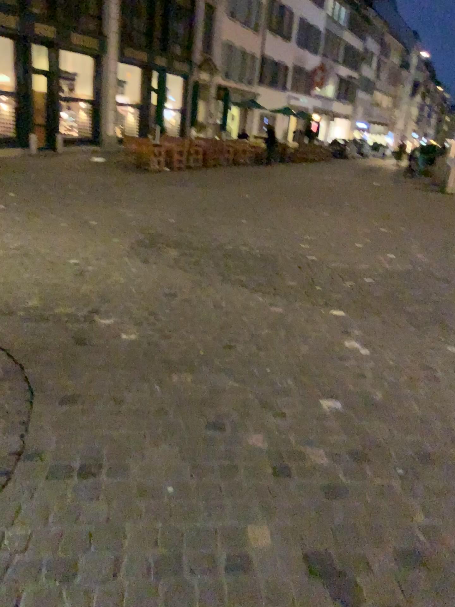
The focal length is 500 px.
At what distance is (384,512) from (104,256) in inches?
147

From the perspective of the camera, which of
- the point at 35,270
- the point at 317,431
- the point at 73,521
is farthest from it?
the point at 35,270

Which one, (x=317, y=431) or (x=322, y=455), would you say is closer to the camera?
(x=322, y=455)

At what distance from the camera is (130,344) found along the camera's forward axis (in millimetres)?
2967

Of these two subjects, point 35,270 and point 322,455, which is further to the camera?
point 35,270

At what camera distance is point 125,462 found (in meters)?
1.93

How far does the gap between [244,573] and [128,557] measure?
350 millimetres

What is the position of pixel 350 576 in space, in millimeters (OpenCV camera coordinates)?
(371, 835, 1505)

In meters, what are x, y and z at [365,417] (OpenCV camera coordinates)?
(0.65, 0.57, 2.37)

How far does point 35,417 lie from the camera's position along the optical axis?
2186mm

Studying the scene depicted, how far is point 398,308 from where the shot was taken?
394 cm

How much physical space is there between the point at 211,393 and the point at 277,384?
1.21ft

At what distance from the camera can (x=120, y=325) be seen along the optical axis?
10.6ft

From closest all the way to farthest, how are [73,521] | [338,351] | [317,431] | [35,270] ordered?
[73,521], [317,431], [338,351], [35,270]

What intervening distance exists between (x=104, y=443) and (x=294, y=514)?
2.62 feet

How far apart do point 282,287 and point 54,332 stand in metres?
1.94

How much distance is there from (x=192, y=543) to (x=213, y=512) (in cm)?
16

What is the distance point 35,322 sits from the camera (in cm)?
318

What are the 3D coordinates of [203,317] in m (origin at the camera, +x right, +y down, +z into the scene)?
(-0.16, 0.14, 3.44)

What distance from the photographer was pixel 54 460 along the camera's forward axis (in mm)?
1919

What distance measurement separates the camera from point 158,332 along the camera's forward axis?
316 centimetres

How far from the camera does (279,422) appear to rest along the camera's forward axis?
2.28 meters
